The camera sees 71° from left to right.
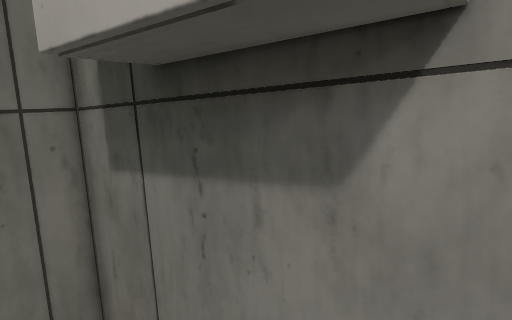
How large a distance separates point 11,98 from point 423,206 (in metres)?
0.573

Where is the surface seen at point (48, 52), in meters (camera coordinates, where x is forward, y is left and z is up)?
(0.354, 0.206, 0.107)

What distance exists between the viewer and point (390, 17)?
294 mm

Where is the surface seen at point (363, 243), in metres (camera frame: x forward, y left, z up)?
(0.344, -0.104, -0.081)

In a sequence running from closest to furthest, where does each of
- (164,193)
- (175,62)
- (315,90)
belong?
1. (315,90)
2. (175,62)
3. (164,193)

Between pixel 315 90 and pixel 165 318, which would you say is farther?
pixel 165 318

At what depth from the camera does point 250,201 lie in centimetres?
41.9

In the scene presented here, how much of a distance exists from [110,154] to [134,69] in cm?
15.1

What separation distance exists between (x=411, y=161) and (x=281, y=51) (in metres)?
0.167

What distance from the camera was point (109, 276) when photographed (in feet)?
2.074

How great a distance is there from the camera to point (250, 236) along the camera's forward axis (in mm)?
427

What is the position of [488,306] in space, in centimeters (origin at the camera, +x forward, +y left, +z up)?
(28.9, -18.9, -11.9)

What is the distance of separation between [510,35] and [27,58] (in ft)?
2.012

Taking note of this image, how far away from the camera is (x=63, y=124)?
59.5 centimetres

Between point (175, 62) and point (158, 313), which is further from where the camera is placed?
point (158, 313)

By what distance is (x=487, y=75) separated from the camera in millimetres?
267

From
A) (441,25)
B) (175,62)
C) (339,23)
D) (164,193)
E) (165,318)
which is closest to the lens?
(441,25)

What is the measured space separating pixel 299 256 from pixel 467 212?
0.172m

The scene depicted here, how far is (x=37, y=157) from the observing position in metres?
0.564

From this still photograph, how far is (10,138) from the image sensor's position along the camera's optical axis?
53.3 centimetres

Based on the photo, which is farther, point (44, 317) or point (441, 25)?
point (44, 317)

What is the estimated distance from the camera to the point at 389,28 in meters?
0.302

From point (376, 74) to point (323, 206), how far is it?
13.8 cm
